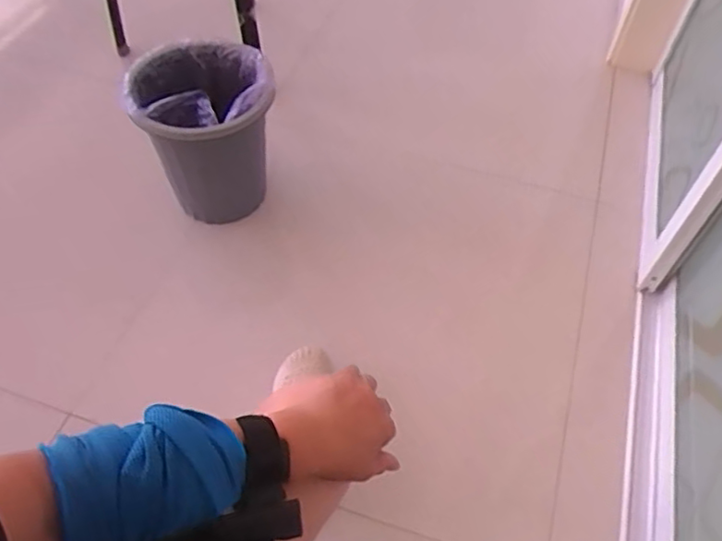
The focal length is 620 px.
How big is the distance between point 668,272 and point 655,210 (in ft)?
0.475

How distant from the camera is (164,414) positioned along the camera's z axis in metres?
0.475

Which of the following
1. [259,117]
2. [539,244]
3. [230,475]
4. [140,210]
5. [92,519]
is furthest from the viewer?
[539,244]

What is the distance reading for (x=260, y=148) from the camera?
1.145 metres

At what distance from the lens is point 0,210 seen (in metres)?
1.210

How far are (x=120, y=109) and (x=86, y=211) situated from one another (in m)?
0.225

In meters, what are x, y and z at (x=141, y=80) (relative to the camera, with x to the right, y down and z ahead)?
(-0.431, -0.373, 1.224)

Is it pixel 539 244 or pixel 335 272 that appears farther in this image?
pixel 539 244

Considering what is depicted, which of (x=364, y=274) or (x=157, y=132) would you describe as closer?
(x=157, y=132)

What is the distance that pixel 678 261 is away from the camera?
1115 millimetres

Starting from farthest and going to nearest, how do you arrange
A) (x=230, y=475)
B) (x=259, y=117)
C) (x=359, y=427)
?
(x=259, y=117) → (x=359, y=427) → (x=230, y=475)

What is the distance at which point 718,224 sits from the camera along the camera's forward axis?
103.3 centimetres

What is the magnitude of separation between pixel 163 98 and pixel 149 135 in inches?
3.10

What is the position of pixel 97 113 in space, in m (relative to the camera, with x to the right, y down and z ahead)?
(-0.511, -0.305, 1.207)

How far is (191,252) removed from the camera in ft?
4.212

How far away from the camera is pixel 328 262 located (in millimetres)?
1294

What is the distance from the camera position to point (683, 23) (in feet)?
4.787

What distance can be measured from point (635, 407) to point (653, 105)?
0.848 meters

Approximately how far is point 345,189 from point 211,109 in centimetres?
70.1

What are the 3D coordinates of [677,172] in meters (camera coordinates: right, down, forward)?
(0.601, -0.187, 1.184)

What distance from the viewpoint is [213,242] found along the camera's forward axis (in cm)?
129.7

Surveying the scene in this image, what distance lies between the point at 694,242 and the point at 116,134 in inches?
42.13

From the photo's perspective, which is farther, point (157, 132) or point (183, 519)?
point (157, 132)
